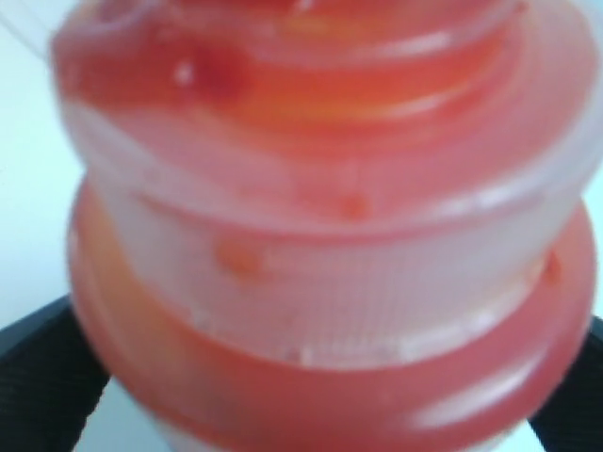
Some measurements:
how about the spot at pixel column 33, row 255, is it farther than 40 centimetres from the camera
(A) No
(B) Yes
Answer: (A)
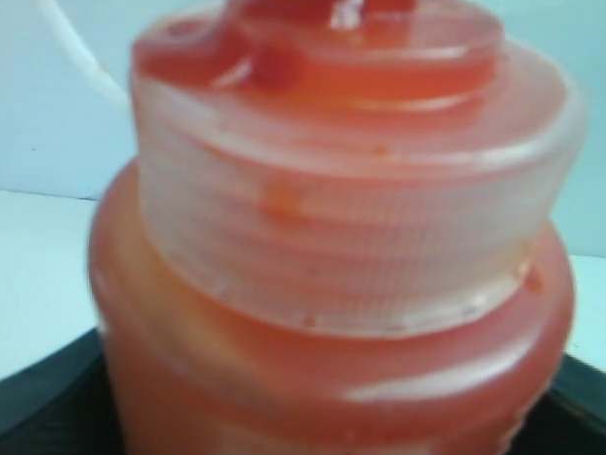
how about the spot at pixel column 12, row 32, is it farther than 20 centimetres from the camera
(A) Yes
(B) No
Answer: (A)
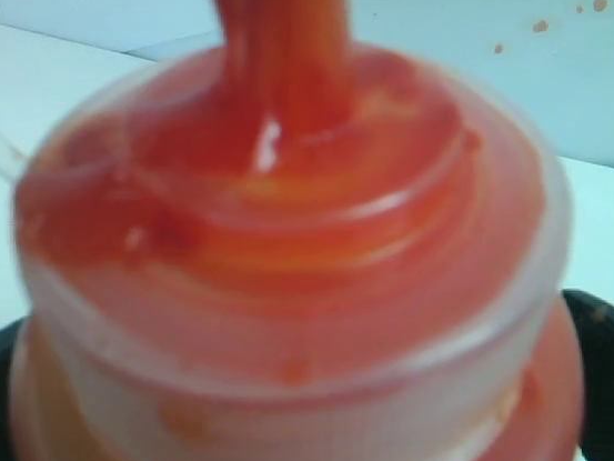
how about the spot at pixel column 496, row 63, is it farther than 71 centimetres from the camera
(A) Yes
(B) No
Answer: (B)
